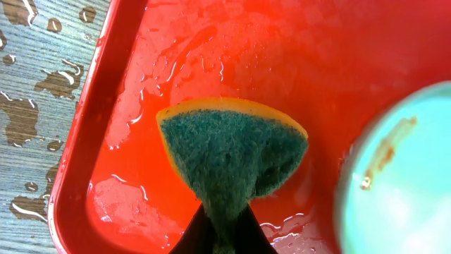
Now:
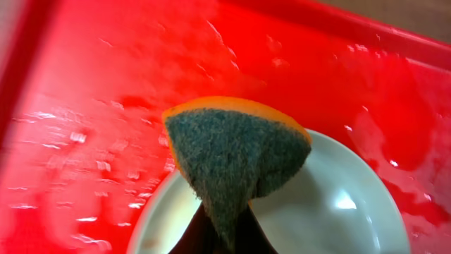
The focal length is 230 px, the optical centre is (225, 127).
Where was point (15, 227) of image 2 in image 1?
[142, 113]
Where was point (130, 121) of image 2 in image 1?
[253, 27]
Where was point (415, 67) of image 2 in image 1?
out of view
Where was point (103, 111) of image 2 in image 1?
[228, 10]
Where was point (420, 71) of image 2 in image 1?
out of view
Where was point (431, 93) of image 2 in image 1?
out of view
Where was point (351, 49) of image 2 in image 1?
out of view
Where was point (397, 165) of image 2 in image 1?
out of view
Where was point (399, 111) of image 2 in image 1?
out of view
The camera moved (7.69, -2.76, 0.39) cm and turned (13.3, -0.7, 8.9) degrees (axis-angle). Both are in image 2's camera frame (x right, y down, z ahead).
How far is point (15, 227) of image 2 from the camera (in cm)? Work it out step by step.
Match in image 1: (142, 113)
Lens distortion: small
Without the rotation = (142, 113) rotated by (-13.3, 0.7, -8.9) degrees = (147, 180)
Disparity in x = 147 - 15 = 132 px
Pixels from centre = 147 - 225 = -78 px
Depth = (focal length * move right - pixels from centre * move ahead) / disparity = (230 * 7.69 - (-78) * 0.39) / 132 = (1768.7 - (-30.42)) / 132 = 1799.12 / 132 = 13.6 cm
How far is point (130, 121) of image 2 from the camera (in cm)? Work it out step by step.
Match in image 1: (253, 27)
Lens distortion: small
Without the rotation = (253, 27) rotated by (-13.3, 0.7, -8.9) degrees = (243, 82)
Disparity in x = 243 - 130 = 113 px
Pixels from centre = 243 - 225 = 18 px
Depth = (focal length * move right - pixels from centre * move ahead) / disparity = (230 * 7.69 - 18 * 0.39) / 113 = (1768.7 - 7.02) / 113 = 1761.68 / 113 = 15.6 cm
